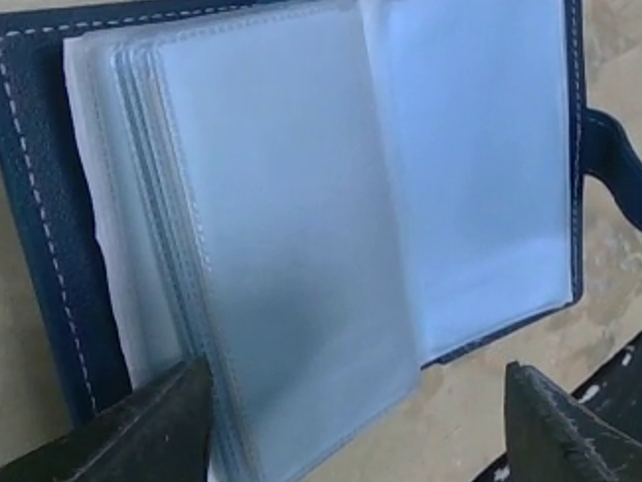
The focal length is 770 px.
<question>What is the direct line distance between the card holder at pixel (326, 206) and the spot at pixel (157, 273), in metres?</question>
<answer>Best guess: 0.037 m.</answer>
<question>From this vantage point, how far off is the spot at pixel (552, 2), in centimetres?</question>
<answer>19.5 cm from the camera.</answer>
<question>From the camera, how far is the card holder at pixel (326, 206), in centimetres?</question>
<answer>16.0 cm, roughly.</answer>
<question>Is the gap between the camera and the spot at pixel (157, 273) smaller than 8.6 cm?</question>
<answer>No.</answer>
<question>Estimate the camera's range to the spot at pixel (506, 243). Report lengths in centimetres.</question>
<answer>I'd estimate 20.1 cm.</answer>
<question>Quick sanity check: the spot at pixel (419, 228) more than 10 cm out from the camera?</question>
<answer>Yes.</answer>
